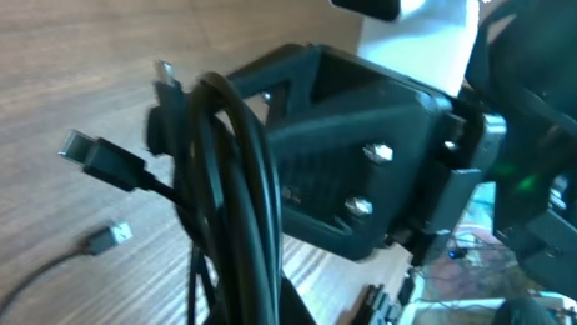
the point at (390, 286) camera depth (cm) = 57.9
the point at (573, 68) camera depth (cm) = 17.5
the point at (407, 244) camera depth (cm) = 16.2
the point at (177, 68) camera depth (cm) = 36.2
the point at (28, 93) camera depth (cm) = 25.3
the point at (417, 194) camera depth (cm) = 15.6
